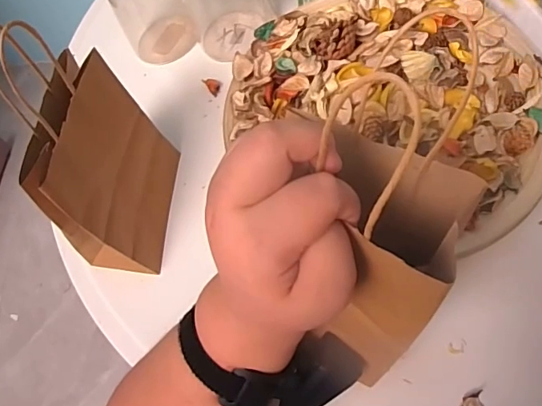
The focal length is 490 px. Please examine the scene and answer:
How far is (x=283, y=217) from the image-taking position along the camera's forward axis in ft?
0.664

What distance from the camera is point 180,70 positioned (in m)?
0.519

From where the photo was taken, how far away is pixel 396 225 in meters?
0.291

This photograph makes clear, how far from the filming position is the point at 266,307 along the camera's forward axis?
21.3 cm

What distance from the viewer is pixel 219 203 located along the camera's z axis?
21.2 centimetres

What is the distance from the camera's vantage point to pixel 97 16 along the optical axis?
0.603 m

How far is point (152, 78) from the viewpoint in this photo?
0.527 metres

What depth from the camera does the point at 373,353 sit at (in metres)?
0.298

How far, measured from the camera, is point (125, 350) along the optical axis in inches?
15.80
